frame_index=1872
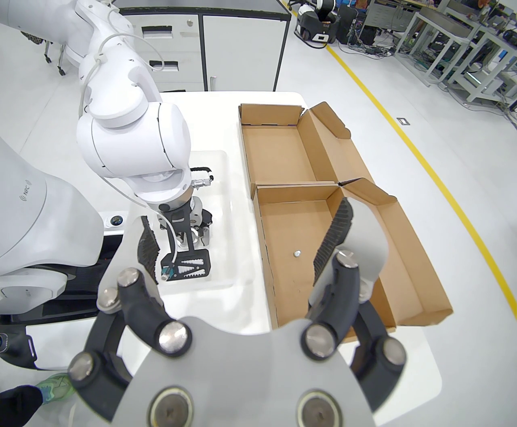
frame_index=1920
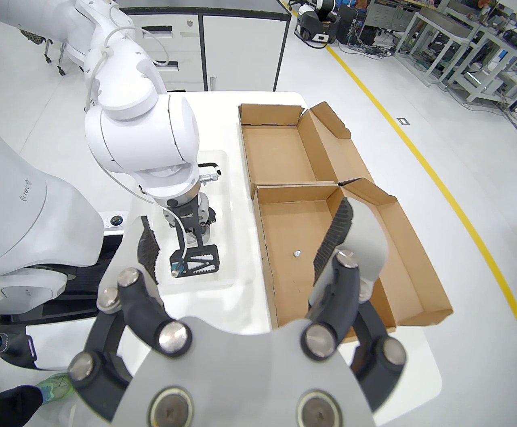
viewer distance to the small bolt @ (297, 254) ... 437 mm.
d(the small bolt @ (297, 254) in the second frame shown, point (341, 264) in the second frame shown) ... 377 mm.
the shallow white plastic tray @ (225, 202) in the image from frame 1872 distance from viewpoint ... 502 mm.
